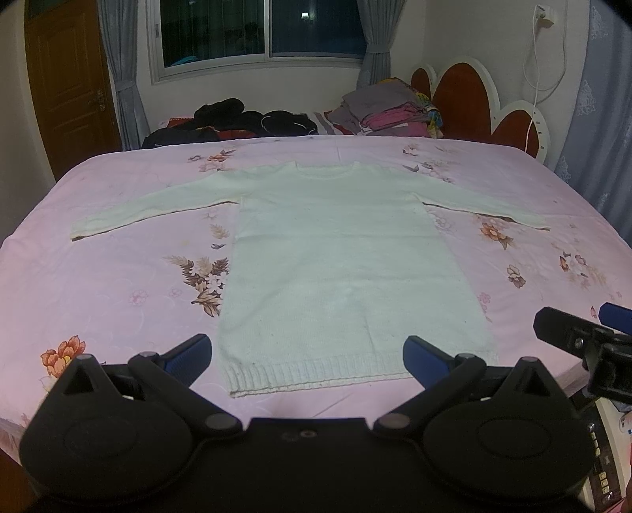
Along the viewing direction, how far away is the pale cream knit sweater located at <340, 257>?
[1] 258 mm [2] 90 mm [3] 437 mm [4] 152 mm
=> [3] 437 mm
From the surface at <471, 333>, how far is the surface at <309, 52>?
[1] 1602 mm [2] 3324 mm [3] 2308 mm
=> [3] 2308 mm
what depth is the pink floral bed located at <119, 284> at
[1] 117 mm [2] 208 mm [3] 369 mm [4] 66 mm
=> [3] 369 mm
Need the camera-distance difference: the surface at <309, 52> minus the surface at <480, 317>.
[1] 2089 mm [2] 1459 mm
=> [2] 1459 mm
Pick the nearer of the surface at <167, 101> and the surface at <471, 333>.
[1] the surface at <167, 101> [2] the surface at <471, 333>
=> [2] the surface at <471, 333>
